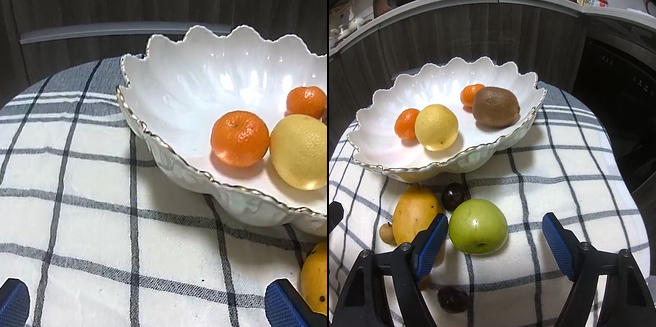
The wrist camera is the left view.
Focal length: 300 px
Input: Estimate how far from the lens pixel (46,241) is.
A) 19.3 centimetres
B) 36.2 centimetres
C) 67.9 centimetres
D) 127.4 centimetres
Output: A) 19.3 centimetres
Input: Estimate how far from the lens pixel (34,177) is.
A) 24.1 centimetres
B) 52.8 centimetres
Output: A) 24.1 centimetres
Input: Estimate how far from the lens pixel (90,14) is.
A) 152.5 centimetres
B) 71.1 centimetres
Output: B) 71.1 centimetres
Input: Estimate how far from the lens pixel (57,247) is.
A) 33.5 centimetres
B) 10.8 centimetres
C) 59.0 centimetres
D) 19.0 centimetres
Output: D) 19.0 centimetres
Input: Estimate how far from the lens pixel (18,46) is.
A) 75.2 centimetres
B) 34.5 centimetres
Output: A) 75.2 centimetres
